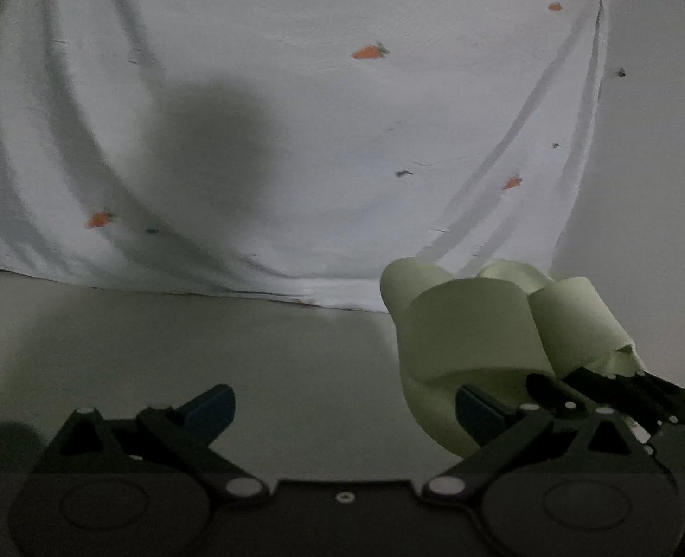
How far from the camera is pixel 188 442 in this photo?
72mm

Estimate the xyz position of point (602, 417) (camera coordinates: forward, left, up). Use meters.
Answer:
(0.072, -0.074, -0.039)

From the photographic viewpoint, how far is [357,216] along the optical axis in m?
0.64

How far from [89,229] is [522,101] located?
3.015 ft

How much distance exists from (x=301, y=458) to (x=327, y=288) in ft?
1.26

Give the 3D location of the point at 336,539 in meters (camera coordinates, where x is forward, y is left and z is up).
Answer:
(0.043, 0.001, -0.041)

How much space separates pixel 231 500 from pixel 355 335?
599 mm

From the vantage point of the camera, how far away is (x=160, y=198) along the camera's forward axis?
1.673 feet

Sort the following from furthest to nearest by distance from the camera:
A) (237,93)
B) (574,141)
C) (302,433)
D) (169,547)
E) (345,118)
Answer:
(574,141) > (345,118) > (237,93) > (302,433) > (169,547)

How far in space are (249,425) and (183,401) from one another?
3.51 inches

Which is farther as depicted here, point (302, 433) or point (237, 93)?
point (237, 93)

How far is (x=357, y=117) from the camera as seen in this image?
0.56 m

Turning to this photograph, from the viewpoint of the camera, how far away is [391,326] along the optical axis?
716 millimetres

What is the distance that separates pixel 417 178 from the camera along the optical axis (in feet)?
2.09

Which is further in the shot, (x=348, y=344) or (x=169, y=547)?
(x=348, y=344)

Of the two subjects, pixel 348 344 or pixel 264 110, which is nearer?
pixel 264 110

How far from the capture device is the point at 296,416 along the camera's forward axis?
0.41m

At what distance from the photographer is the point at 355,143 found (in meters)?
0.58

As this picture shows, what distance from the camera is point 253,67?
468 mm

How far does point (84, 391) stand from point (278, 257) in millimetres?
405

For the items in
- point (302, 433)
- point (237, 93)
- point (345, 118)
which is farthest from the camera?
point (345, 118)

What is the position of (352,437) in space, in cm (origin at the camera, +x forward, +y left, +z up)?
(39.7, -1.2, -19.8)

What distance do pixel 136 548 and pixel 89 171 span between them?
24.08 inches
